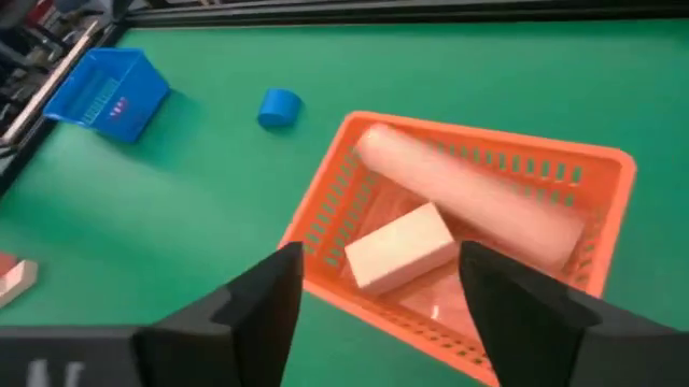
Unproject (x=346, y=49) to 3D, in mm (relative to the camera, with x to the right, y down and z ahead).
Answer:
(0, -141, 340)

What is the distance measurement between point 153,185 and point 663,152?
42.9cm

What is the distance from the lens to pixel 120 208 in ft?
1.26

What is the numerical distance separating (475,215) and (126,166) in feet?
1.34

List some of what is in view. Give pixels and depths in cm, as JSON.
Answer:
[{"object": "red tray", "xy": [355, 173], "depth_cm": 23.0}, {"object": "long cream bar", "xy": [474, 191], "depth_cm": 19.2}, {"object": "cream brick", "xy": [401, 246], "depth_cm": 19.5}]

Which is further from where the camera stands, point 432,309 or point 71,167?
point 71,167

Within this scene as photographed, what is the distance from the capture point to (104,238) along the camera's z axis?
0.37 meters

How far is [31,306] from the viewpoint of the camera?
371 mm

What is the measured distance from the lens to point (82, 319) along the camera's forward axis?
0.33 meters

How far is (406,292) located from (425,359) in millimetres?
38

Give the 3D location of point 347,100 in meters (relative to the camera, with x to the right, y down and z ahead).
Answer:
(0.001, -0.083, 0.309)

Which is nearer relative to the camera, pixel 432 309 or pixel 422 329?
pixel 422 329

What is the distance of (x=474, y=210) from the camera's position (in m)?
0.19

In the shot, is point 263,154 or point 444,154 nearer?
point 444,154

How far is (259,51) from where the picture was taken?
40.6 cm

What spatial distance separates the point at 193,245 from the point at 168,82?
0.27 metres

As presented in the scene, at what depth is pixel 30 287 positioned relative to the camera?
0.39 metres

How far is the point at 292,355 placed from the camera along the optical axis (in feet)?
0.75
